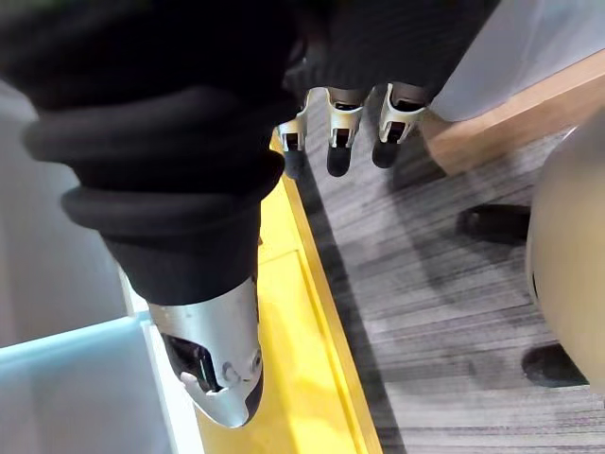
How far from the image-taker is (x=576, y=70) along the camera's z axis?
1.078 feet

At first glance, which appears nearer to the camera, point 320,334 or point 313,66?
point 313,66

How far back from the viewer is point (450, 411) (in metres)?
0.59

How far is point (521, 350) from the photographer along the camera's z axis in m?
0.52

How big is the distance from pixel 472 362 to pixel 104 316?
1.05m

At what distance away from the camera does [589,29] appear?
24.5 cm

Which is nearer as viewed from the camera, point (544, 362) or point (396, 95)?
point (396, 95)

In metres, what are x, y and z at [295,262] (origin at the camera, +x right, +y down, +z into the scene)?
(0.000, 0.048, 0.532)

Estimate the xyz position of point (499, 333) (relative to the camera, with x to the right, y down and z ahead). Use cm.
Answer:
(38.3, 18.2, 54.1)

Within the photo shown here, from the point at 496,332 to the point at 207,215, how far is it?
2.146 ft

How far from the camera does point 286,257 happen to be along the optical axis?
0.54 meters

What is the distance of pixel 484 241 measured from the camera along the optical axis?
1.802 feet

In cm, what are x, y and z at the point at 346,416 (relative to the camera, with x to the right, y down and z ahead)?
(8.6, 30.5, 48.7)

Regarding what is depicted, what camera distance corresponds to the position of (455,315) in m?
0.58

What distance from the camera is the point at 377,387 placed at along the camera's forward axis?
67.8cm

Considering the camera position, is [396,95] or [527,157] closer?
[396,95]

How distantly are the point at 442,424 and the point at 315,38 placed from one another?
755 millimetres

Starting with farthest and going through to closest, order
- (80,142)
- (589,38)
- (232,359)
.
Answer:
(589,38) > (232,359) > (80,142)

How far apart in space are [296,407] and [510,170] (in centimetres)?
58.5

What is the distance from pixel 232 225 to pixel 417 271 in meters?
0.63

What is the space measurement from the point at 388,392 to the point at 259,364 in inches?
27.59

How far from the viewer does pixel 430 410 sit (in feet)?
2.01

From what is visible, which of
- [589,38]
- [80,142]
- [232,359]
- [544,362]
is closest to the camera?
[80,142]
